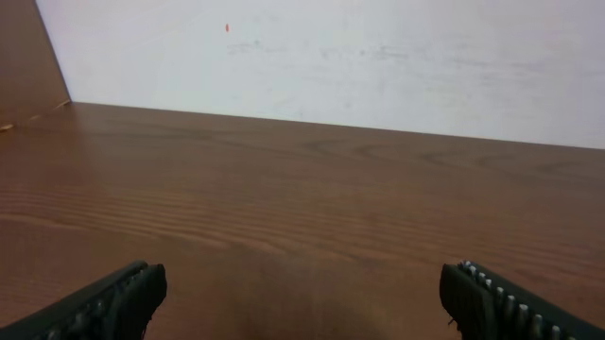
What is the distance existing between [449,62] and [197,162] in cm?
46.3

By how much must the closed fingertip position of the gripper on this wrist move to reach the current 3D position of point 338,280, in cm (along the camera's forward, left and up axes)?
(20.4, -3.4, -7.3)

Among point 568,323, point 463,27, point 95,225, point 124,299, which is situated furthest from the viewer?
point 463,27

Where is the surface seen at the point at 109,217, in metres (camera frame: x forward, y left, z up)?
(0.355, 0.228, -0.055)

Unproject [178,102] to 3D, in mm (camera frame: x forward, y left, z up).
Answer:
(628, 260, 139)

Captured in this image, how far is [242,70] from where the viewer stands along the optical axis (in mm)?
583

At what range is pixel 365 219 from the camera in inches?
14.94

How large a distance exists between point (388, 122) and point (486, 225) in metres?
0.286

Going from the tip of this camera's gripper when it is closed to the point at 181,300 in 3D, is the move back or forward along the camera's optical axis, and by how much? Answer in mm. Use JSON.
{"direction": "forward", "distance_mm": 176}

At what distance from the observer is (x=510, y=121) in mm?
583

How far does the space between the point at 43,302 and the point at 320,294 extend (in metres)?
0.240

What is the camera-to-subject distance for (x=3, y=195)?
37.9cm

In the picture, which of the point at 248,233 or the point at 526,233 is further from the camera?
the point at 526,233

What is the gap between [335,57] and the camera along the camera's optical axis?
55.5cm

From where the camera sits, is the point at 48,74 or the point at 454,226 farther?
the point at 48,74

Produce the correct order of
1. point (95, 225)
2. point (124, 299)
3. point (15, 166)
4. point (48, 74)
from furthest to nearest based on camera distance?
point (48, 74) → point (15, 166) → point (95, 225) → point (124, 299)

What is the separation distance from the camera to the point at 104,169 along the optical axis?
1.441 feet

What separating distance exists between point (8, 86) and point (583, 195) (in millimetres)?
946

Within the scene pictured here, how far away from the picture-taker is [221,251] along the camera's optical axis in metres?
0.322

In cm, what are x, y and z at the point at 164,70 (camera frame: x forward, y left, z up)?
(59.8, 27.6, 19.6)

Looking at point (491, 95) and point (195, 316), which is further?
point (491, 95)

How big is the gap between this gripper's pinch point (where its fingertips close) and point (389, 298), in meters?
0.223

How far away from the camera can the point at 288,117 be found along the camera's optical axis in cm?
62.2

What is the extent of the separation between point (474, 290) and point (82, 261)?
348 millimetres

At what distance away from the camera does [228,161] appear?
480 millimetres

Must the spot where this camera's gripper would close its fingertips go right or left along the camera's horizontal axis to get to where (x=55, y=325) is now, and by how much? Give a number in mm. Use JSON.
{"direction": "left", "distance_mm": 47}

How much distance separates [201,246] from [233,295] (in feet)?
0.235
